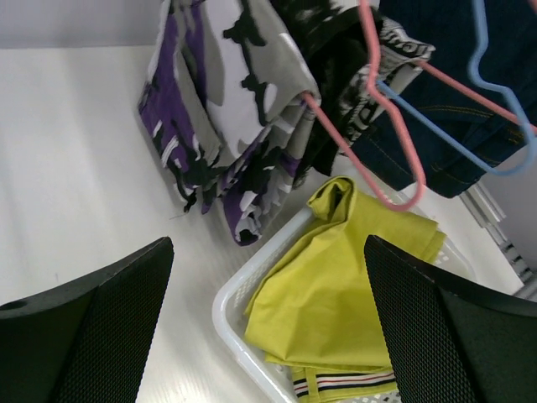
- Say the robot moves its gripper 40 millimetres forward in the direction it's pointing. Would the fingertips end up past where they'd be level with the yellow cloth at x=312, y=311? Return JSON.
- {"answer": false}
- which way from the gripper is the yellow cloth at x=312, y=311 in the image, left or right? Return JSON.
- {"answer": "right"}
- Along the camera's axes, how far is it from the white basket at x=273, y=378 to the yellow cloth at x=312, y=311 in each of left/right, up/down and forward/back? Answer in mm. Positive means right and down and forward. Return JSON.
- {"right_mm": 56, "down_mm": -24, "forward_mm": 133}
